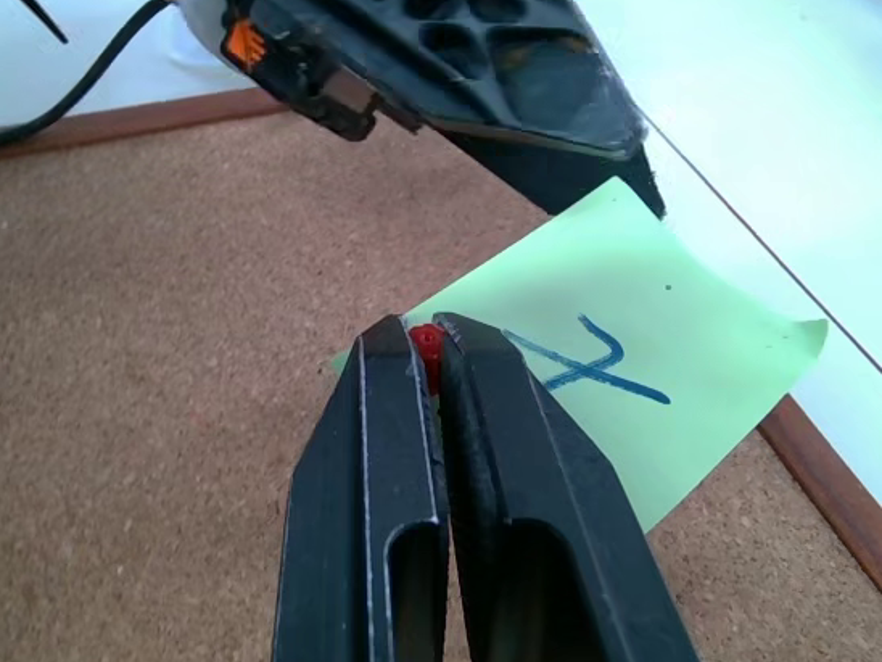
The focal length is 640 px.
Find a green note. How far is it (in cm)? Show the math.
Position in the image: (601, 287)
Edge pixels: (522, 240), (744, 434)
Size in pixels = sqrt((744 - 522)^2 + (434 - 240)^2) = 295 px
Actual size: about 4.8 cm
Distance = focal length * actual size / size in pixels = 640 * 4.8 / 295 = 10.4 cm
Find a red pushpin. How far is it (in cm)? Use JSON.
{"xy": [425, 335], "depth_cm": 9.1}
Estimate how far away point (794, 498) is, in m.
0.193
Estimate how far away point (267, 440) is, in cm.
19.4
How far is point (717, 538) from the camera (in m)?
0.184
